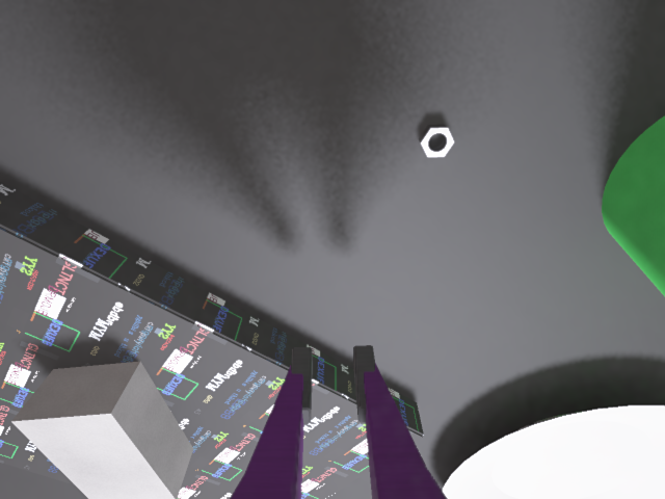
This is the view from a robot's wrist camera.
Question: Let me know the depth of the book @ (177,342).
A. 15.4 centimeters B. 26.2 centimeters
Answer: A.

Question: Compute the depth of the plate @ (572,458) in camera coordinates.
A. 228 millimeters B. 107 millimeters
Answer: A.

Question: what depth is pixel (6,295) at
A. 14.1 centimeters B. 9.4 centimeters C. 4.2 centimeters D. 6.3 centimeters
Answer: A.

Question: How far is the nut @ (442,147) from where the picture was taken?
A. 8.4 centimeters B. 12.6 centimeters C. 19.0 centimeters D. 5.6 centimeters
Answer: B.

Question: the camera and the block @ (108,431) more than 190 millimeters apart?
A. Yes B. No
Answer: B.

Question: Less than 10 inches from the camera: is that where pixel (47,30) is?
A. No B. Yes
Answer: B.

